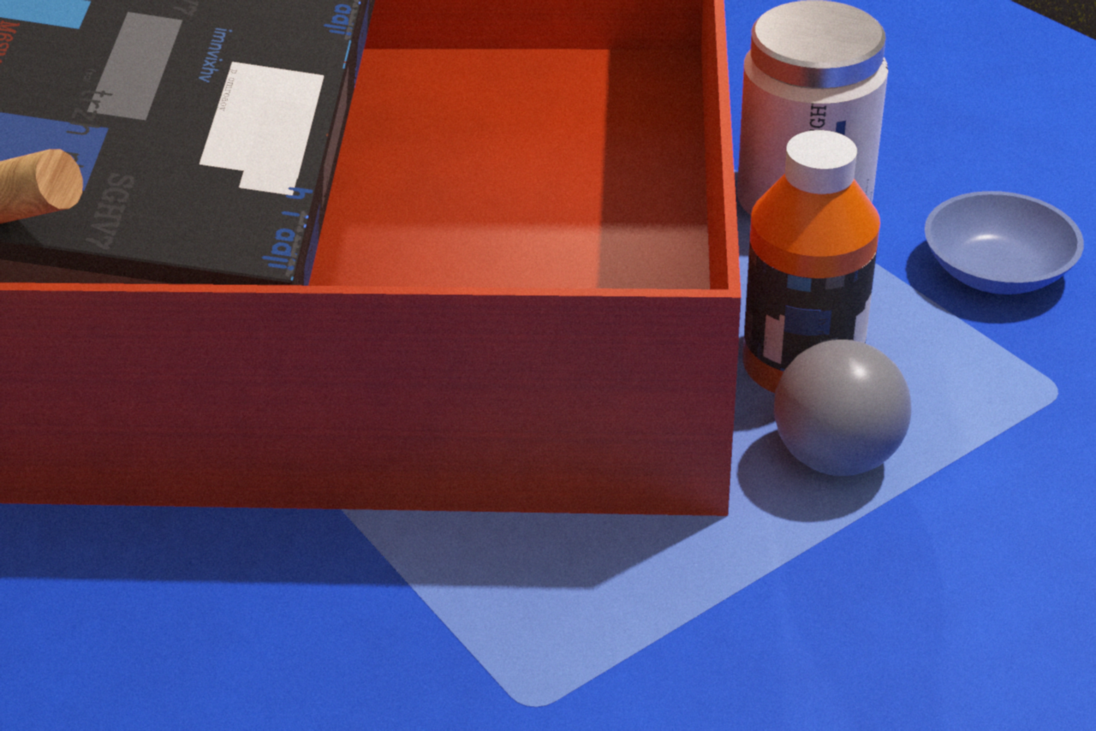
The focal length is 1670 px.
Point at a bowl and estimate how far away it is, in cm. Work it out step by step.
Location: (1003, 241)
Endpoints: (925, 234), (1081, 251)
Apparent size = sqrt((1081 - 925)^2 + (251 - 234)^2) = 157 px
Real size ≈ 7.6 cm
Distance from the camera = focal length * real size / apparent size = 1670 * 7.6 / 157 = 80.8 cm
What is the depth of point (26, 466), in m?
0.727
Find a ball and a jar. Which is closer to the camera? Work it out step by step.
Ball: pixel (842, 407), depth ≈ 70.2 cm
Jar: pixel (810, 89), depth ≈ 82.1 cm
Compare the depths: 70.2 < 82.1
Closer to the camera: ball
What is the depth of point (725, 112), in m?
0.749
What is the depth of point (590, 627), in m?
0.678
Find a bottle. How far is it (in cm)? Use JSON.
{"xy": [808, 258], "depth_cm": 72.8}
